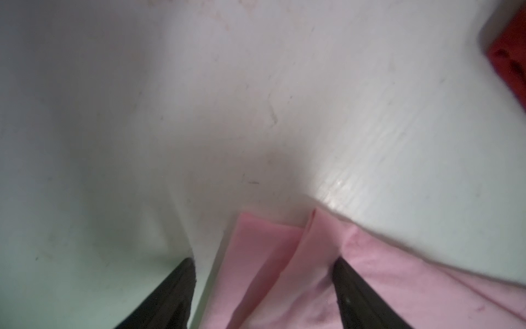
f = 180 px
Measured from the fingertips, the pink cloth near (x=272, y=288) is 0.4 in away.
